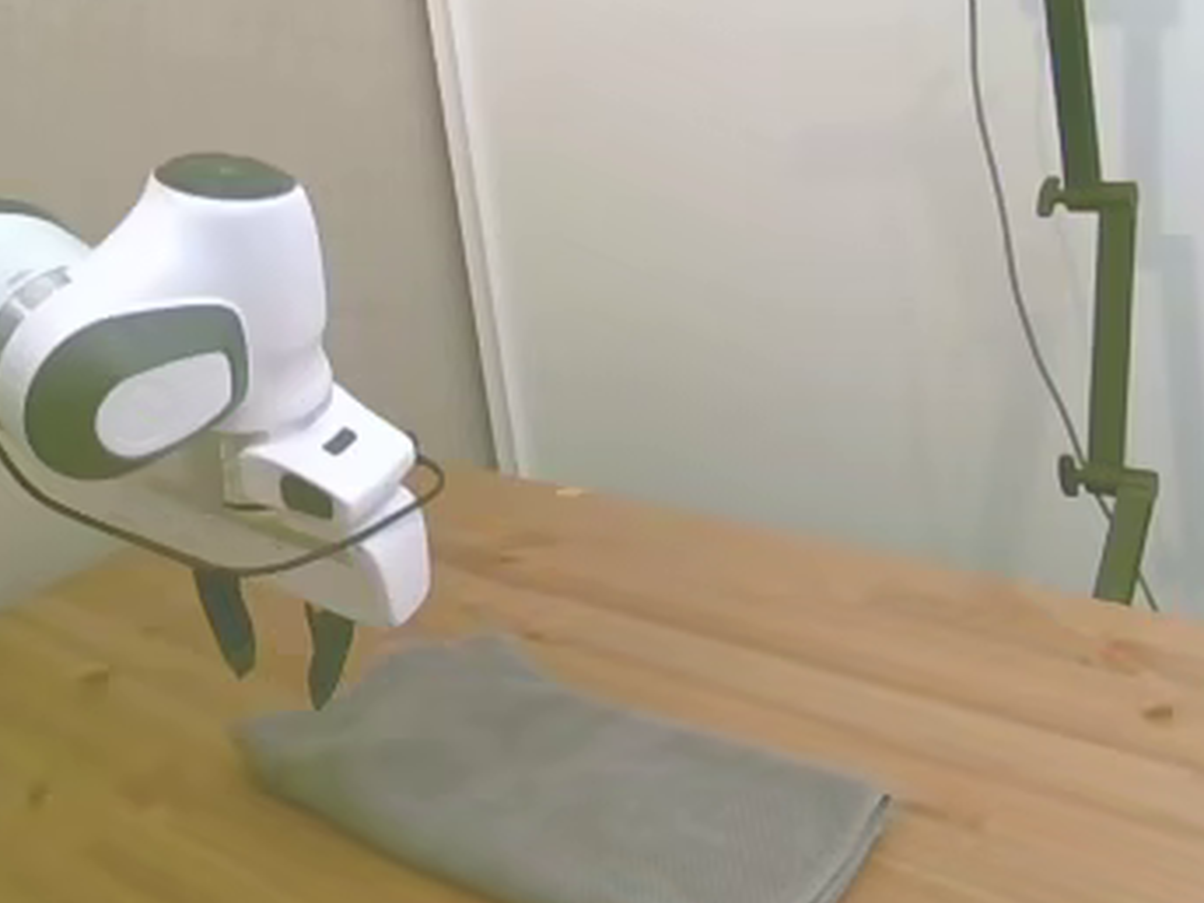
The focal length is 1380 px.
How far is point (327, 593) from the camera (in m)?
0.760
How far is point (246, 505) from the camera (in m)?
0.742
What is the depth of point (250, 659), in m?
0.851
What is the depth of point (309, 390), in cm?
71.7
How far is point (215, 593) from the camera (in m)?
0.822
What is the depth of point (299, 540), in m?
0.755
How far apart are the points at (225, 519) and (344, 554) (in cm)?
8.0
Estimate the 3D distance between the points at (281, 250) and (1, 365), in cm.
13.7
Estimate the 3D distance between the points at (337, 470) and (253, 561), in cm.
10.8
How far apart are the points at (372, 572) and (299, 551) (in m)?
0.053
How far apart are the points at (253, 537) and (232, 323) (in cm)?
17.1
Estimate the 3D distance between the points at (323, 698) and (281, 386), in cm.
22.6
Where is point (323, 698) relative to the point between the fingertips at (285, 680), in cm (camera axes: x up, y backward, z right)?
-0.3, 2.6, 2.8
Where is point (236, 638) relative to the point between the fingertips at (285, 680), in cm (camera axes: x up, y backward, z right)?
2.9, 1.4, -2.7
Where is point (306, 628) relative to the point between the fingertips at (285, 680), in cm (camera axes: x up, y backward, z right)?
4.5, 5.1, 2.2
